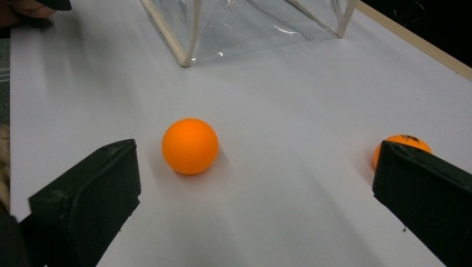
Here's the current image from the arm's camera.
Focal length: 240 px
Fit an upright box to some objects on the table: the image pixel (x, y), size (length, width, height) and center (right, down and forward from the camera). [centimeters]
- orange ball: [189, 146]; [3.4, 3.1, 3.6]; [-3.2, 1.4, 17.1] cm

